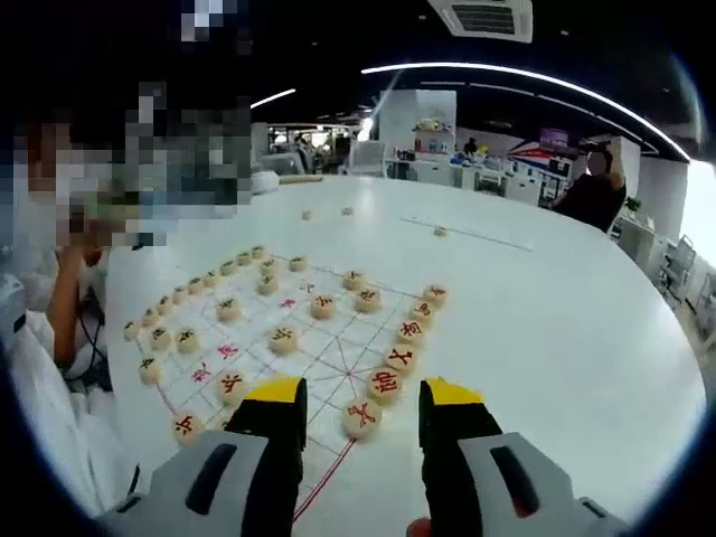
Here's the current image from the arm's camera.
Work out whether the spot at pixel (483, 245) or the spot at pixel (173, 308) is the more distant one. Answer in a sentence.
It's the spot at pixel (483, 245).
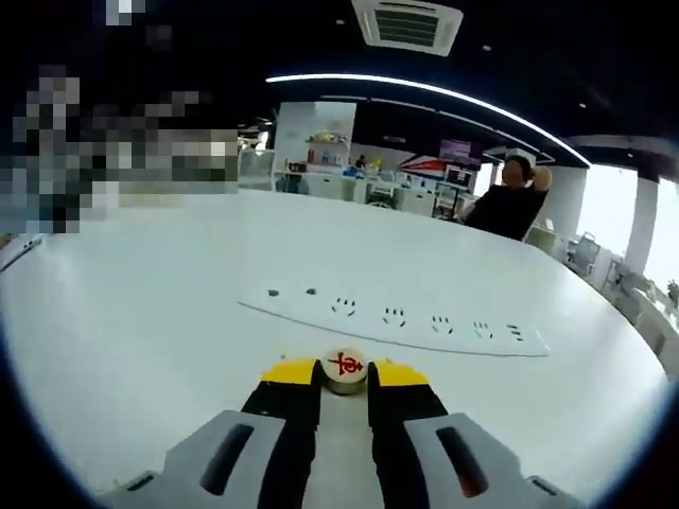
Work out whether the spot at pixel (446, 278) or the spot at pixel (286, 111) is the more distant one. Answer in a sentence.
It's the spot at pixel (286, 111).
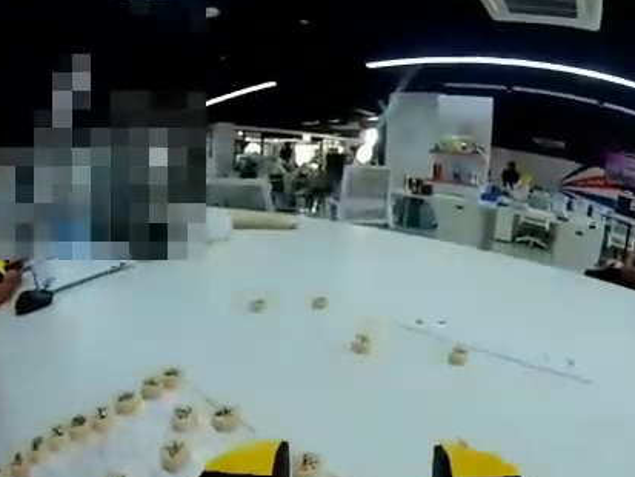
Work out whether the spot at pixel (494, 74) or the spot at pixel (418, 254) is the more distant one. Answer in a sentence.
It's the spot at pixel (494, 74).
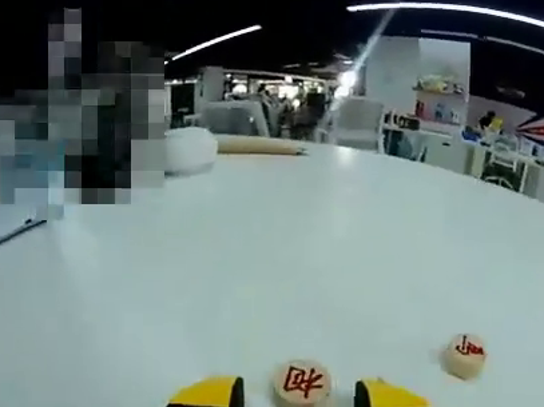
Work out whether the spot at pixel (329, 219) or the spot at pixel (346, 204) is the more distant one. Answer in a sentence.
It's the spot at pixel (346, 204).
